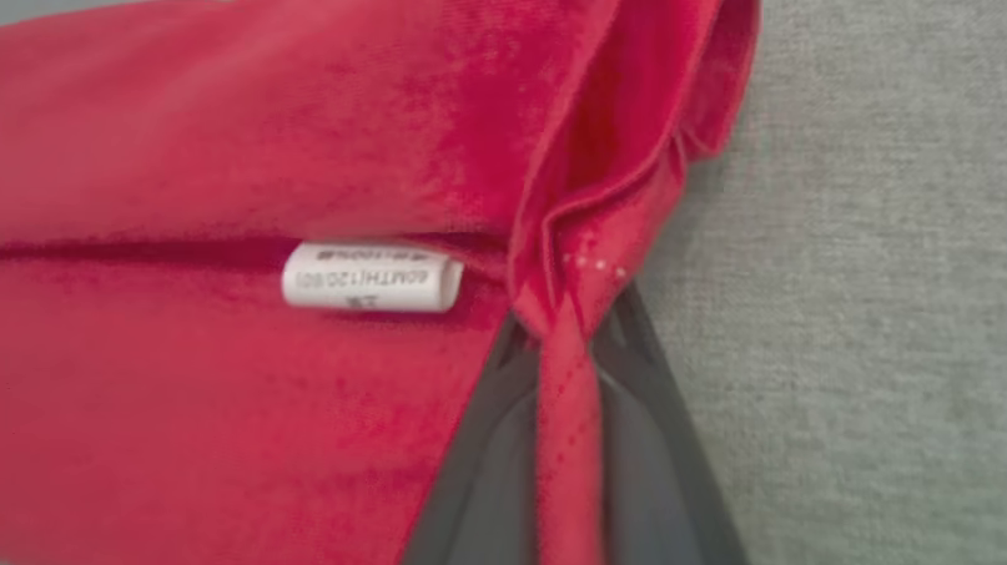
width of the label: 0.011 metres
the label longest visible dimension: 0.029 metres
